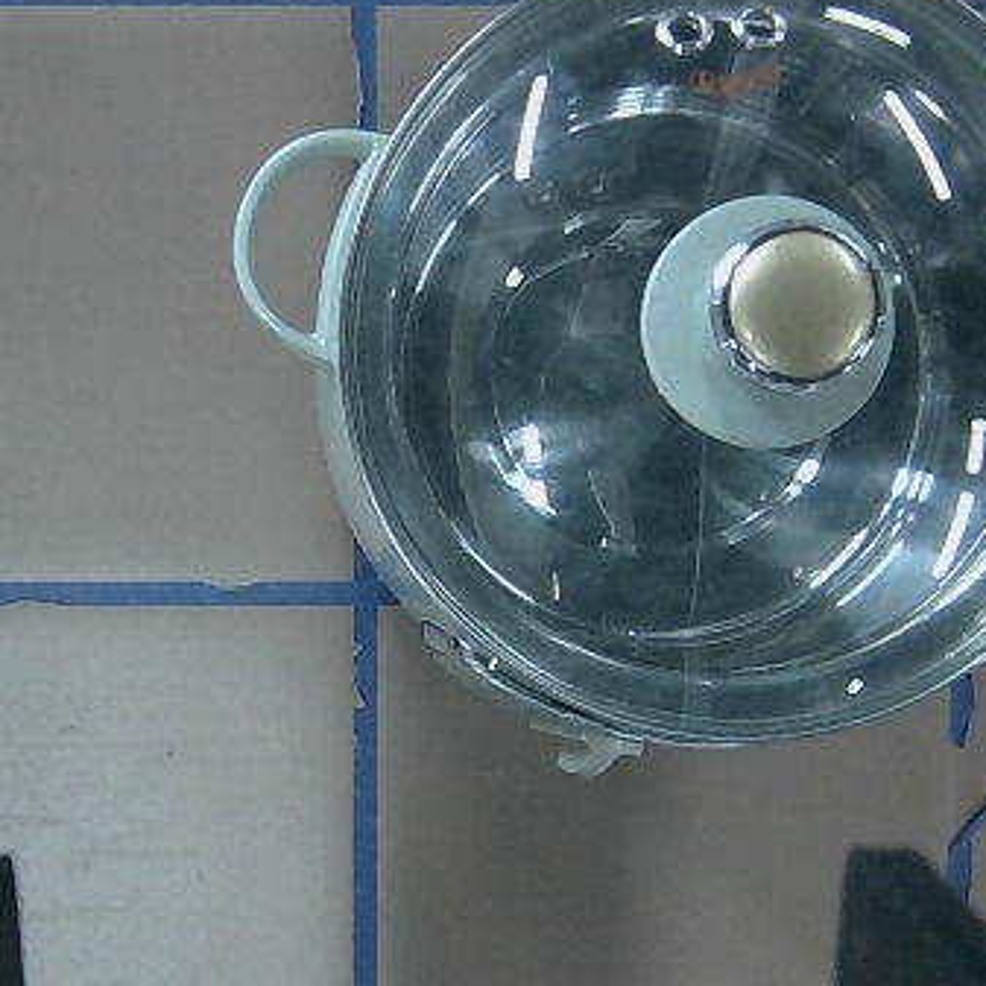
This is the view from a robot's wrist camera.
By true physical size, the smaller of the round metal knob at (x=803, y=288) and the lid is the round metal knob.
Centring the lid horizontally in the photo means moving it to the left.
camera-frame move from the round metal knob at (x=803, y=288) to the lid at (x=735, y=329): 1.6 cm left, 1.0 cm down and 0.2 cm forward
